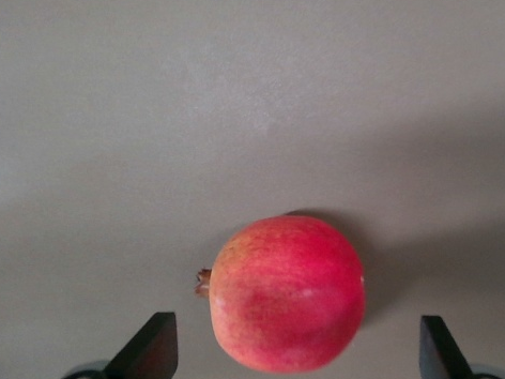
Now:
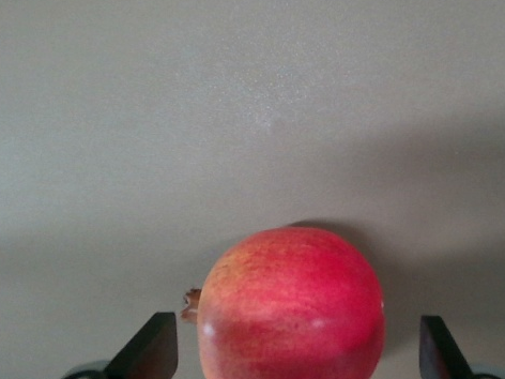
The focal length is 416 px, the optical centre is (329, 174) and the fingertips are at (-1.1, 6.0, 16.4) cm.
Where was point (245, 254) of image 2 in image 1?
[247, 238]
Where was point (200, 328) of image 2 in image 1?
[212, 298]
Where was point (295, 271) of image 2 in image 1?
[289, 251]
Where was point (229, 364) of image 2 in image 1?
[236, 326]
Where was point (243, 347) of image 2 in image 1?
[247, 312]
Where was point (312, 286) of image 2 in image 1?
[303, 263]
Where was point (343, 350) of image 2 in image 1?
[329, 313]
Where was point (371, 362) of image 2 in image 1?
[353, 324]
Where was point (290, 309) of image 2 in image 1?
[285, 281]
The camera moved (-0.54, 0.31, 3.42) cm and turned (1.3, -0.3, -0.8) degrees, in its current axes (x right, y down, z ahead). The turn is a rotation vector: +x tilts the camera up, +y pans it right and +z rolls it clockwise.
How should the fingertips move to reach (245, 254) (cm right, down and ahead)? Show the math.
Match in image 1: (247, 238)
Lens distortion: small
Without the rotation = (247, 238) rotated by (-1.3, 0.3, 0.8) degrees = (248, 246)
Shift in y = 246 - 254 = -8 px, too small to triangulate
Depth by eye ≈ 16.2 cm
Right of the camera = (x - centre x) · depth / focal length = (245 - 329) · 16.2 / 416 = -3.3 cm
Down from the camera = (y - centre y) · depth / focal length = (254 - 174) · 16.2 / 416 = 3.1 cm
Offset = (right, down, depth) - fingertips = (-3.3, 3.1, 16.2) - (-1.1, 6.0, 16.4) = (-2.2, -2.9, -0.2) cm
Is that point where the fingertips would close? no
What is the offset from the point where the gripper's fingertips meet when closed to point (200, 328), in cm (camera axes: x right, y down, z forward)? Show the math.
Match in image 1: (212, 298)
Lens distortion: small
Without the rotation = (212, 298) rotated by (-1.3, 0.3, 0.8) degrees = (212, 307)
Shift in y = 307 - 328 = -21 px
Pixels from centre = 307 - 174 = 133 px
Depth = (focal length · move down - pixels from centre · move ahead) / shift = (416 · 0.31 - 133 · 3.42) / (-21) = (128.96 - 454.86) / (-21) = -325.9 / (-21) = 15.5 cm
Right of the camera = (x - centre x) · depth / focal length = (200 - 329) · 15.5 / 416 = -4.8 cm
Down from the camera = (y - centre y) · depth / focal length = (328 - 174) · 15.5 / 416 = 5.7 cm
Offset = (right, down, depth) - fingertips = (-4.8, 5.7, 15.5) - (-1.1, 6.0, 16.4) = (-3.7, -0.3, -0.9) cm
Is that point where the fingertips would close? maybe
